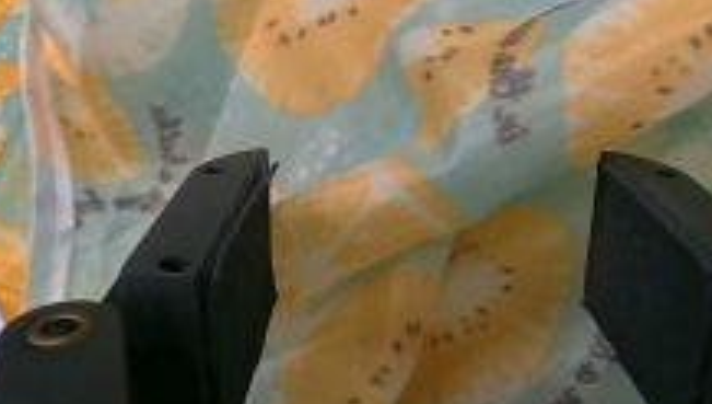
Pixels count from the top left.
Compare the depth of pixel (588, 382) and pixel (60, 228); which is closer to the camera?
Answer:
pixel (588, 382)
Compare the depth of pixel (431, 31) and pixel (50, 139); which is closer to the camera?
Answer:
pixel (431, 31)
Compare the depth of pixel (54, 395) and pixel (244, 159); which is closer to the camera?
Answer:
pixel (54, 395)
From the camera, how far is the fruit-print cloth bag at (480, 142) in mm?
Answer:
107
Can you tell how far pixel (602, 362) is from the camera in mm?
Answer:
109
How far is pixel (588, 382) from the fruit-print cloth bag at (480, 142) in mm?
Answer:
42
